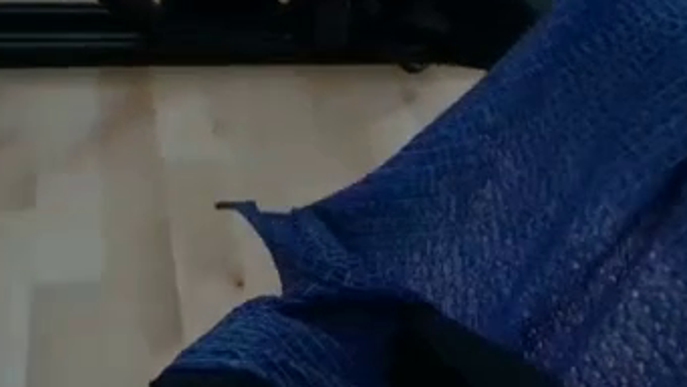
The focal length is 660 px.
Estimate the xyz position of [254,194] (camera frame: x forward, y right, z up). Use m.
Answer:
(0.461, -0.064, -0.001)

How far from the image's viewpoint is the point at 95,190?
0.434m

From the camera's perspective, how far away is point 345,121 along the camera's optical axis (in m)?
0.542

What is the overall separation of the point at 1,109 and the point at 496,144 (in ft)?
1.507

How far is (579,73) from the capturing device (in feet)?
0.423

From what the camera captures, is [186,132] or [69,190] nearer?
[69,190]

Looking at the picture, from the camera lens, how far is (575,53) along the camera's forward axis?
0.130 m

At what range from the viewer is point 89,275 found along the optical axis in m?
0.383

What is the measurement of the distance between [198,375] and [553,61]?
0.307 feet

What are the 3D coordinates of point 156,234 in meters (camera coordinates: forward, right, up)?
(0.416, -0.123, -0.027)

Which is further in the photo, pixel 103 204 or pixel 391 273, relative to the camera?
pixel 103 204

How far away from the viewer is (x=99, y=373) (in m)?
0.337

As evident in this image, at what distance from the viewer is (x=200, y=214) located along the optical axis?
43.7 centimetres

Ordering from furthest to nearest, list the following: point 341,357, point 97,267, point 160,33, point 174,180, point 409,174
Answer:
point 160,33, point 174,180, point 97,267, point 409,174, point 341,357

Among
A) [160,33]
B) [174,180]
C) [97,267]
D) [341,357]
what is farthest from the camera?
[160,33]

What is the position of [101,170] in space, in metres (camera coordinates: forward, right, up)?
(0.450, -0.173, 0.017)

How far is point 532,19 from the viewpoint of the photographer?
0.535 ft

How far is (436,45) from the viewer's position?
0.657 feet

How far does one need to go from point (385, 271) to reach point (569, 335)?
0.106ft

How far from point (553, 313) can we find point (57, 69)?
51.1 cm

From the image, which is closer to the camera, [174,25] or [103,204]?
[103,204]

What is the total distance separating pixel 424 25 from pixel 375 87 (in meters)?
0.389
